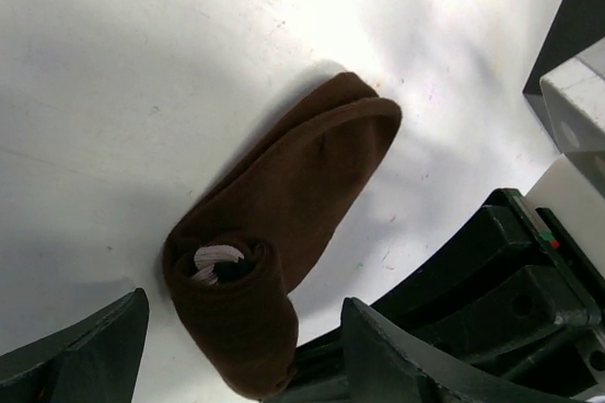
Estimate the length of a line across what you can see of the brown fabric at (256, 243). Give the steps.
Real span ~ 12.4 cm
Edge pixels: (208, 357), (325, 83)
Apparent span = sqrt((325 - 208)**2 + (357 - 83)**2) = 298 px
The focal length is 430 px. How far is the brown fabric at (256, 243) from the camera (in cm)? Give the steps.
Distance = focal length * real span / apparent span = 430 * 12.4 / 298 = 17.9 cm
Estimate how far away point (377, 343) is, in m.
0.103
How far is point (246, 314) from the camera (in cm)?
16.2
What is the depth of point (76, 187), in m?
0.130
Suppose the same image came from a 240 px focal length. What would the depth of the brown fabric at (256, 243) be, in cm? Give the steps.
Distance = focal length * real span / apparent span = 240 * 12.4 / 298 = 10.0 cm
